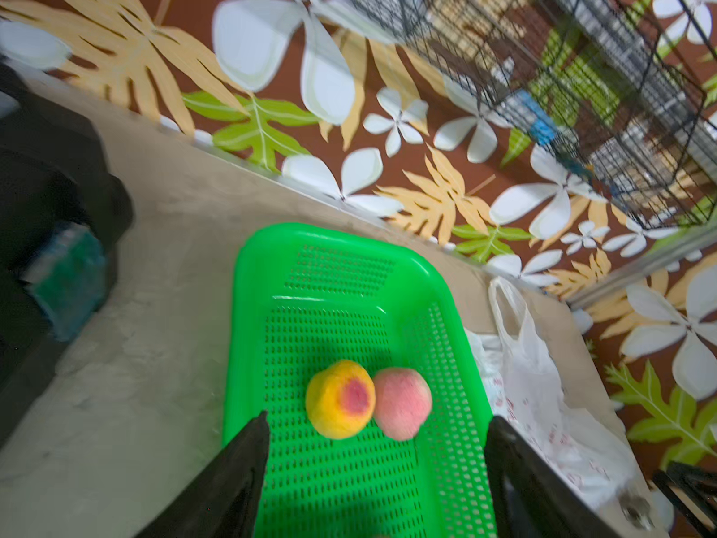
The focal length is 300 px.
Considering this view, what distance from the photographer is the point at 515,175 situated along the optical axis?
520 mm

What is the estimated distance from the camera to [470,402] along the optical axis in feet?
1.083

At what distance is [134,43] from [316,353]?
0.423m

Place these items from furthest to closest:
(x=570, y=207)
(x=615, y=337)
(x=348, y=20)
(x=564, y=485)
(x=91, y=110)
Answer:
(x=615, y=337) > (x=570, y=207) > (x=91, y=110) > (x=348, y=20) > (x=564, y=485)

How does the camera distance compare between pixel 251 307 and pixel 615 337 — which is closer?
pixel 251 307

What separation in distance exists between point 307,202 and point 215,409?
307 mm

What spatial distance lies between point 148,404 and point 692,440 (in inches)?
36.29

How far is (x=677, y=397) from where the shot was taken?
23.31 inches

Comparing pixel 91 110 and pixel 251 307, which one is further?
pixel 91 110

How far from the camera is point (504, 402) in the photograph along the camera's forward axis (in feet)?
1.398

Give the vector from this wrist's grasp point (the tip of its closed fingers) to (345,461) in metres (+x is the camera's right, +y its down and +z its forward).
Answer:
(-0.020, 0.141, 0.227)

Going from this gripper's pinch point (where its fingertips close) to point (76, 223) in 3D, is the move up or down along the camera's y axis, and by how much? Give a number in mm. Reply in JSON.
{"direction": "up", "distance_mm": 74}

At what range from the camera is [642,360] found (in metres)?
0.665

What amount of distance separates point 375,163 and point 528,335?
0.405 metres

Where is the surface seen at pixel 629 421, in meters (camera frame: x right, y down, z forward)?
(0.635, 0.333, 0.659)

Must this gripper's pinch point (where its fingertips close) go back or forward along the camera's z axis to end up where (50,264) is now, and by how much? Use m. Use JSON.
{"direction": "forward", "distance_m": 0.082}

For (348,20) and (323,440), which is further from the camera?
(348,20)

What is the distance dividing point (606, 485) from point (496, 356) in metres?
0.199

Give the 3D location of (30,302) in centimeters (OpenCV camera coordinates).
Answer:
(-17.2, 1.6, 17.3)

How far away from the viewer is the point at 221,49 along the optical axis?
15.40 inches

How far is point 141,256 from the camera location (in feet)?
1.109

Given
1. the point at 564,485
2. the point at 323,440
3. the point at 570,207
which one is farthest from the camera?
the point at 570,207

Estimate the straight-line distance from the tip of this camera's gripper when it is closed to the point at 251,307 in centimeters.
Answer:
19.6

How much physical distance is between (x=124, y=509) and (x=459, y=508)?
29.7 centimetres

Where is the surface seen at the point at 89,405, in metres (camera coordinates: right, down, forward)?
(-0.215, 0.103, 0.261)

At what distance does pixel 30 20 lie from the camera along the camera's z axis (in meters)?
0.378

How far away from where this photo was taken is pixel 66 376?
264 mm
